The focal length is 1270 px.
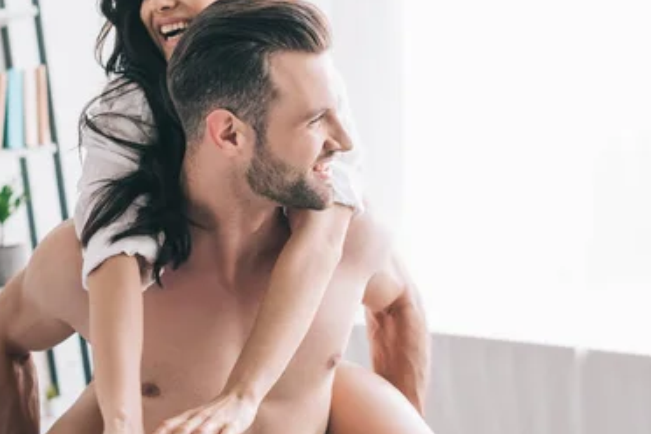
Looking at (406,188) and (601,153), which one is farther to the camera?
(406,188)

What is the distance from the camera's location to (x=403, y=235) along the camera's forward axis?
3150 mm

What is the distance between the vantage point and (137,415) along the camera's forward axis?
1200mm

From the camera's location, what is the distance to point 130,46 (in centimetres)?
146

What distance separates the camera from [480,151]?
113 inches

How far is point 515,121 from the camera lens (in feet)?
9.12

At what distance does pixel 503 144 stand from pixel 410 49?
410 millimetres

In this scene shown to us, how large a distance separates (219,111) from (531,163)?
1.58 m

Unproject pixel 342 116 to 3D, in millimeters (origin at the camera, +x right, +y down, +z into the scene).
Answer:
(17, -105, 1330)

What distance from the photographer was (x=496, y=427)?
2.82 meters

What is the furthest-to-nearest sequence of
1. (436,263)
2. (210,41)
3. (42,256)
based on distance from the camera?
1. (436,263)
2. (42,256)
3. (210,41)

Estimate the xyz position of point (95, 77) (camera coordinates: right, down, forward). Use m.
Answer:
(-0.63, -0.38, 3.45)

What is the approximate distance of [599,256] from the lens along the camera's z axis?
2.59 metres

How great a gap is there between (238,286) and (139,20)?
1.07ft

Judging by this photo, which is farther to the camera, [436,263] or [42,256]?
[436,263]

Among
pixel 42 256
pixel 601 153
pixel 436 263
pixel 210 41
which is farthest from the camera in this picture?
pixel 436 263

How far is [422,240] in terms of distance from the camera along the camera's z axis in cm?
307

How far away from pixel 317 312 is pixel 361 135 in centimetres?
182

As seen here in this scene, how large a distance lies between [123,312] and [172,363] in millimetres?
198

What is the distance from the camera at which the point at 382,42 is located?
3164 millimetres

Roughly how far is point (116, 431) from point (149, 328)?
0.91 ft

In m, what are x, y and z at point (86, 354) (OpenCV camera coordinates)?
(-0.60, 0.35, 3.16)

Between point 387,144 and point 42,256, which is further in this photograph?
point 387,144
